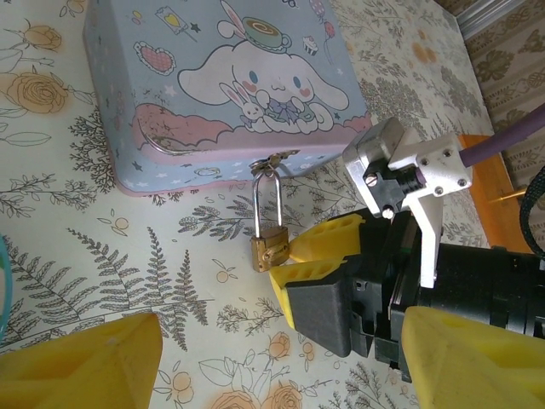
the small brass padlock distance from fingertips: 14 centimeters.
